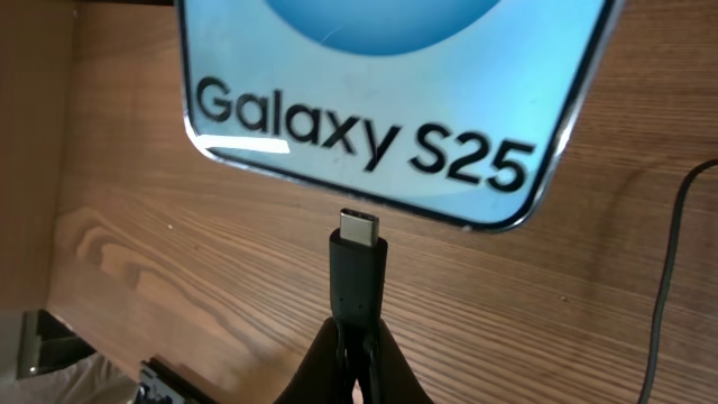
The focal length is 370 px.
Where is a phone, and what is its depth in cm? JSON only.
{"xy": [393, 101], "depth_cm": 6.1}
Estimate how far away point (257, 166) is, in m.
0.075
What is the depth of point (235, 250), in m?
0.452
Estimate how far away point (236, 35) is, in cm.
6.6
